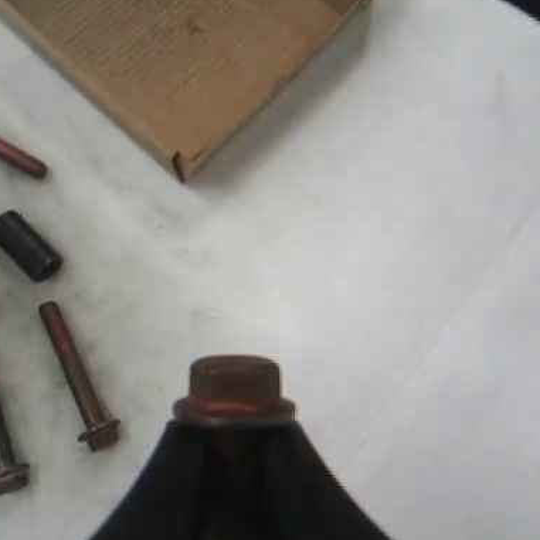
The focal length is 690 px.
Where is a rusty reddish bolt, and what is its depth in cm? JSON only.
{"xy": [99, 434], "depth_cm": 31.4}
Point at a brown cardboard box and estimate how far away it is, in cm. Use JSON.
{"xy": [182, 51], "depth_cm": 36.6}
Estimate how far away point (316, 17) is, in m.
0.37
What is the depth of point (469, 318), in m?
0.34
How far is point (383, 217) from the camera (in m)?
0.35
